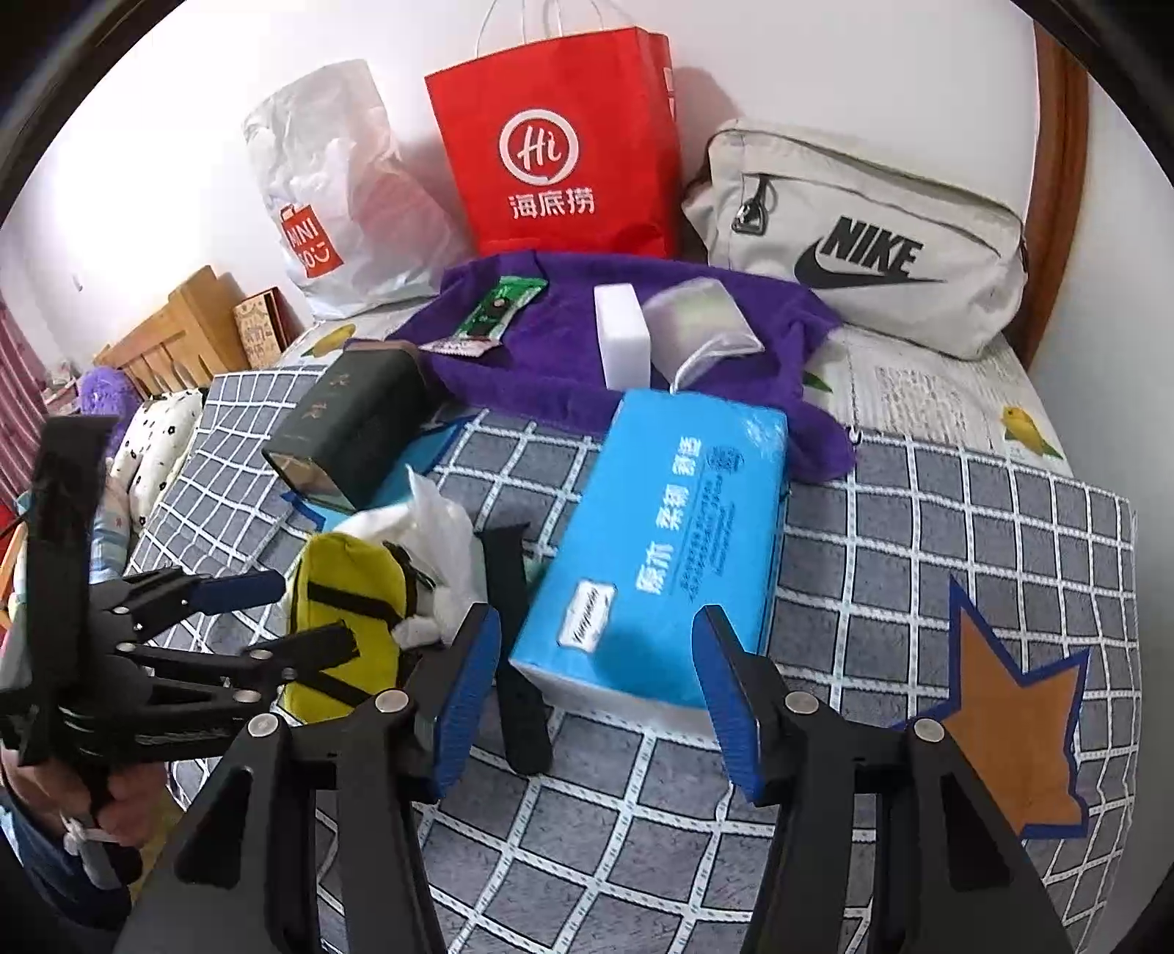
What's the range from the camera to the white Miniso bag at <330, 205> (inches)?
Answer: The depth is 13.5 in.
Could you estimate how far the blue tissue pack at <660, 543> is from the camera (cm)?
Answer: The blue tissue pack at <660, 543> sits about 17.5 cm away.
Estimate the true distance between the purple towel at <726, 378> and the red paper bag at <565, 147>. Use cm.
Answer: Close to 28.0 cm.
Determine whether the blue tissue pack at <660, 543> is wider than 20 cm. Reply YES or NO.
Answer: NO.
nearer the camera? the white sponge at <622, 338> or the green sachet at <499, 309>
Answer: The white sponge.
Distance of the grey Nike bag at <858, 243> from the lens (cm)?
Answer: About 29.6 cm from the camera.
